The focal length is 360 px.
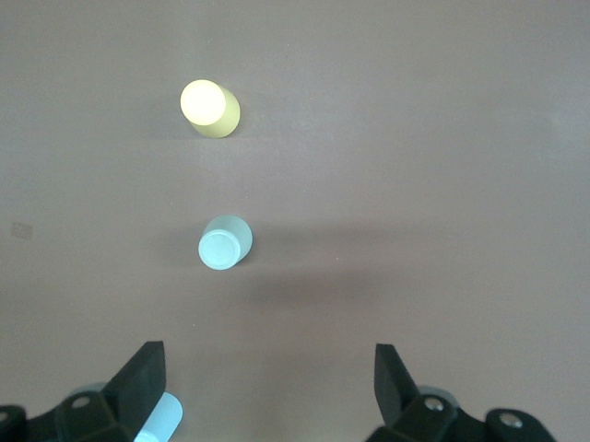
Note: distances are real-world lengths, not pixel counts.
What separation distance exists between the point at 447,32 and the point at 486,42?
6.1cm

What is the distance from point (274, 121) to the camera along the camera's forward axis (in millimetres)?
535

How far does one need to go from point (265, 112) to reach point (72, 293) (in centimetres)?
42.0

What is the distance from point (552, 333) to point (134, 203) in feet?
2.359

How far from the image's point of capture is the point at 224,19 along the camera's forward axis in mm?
511

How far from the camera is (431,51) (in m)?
0.525

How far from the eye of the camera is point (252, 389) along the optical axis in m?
0.600

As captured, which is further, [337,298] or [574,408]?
[574,408]

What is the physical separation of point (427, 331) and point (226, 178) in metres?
0.413

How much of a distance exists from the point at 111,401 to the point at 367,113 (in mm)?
506

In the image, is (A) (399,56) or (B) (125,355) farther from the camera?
(B) (125,355)

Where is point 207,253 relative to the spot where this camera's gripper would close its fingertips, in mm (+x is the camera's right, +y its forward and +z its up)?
(-109, 314, 18)

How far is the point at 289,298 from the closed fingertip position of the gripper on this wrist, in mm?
419

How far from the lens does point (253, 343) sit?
0.588 metres

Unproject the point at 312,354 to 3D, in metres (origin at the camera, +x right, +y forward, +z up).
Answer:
(0.025, 0.594, -0.221)

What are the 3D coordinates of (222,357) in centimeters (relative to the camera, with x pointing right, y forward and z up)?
(-12.4, 59.1, -22.5)

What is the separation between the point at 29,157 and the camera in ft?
1.748

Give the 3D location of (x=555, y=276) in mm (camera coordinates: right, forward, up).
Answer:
(425, 582, -90)

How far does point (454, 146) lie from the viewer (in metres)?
0.547

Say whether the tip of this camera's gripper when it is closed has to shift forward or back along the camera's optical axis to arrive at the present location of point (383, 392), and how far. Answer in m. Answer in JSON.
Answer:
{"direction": "back", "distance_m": 0.029}

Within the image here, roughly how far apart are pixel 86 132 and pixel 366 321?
0.527 metres

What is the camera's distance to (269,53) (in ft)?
1.707

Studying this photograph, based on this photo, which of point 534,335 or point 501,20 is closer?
point 501,20

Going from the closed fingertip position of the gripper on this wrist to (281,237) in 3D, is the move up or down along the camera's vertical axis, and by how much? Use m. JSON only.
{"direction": "up", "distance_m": 0.037}

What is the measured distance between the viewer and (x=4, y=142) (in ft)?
1.733
